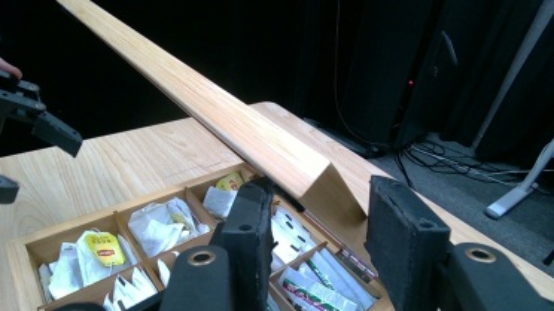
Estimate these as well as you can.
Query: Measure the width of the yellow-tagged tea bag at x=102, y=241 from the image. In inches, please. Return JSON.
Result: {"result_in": 0.9}
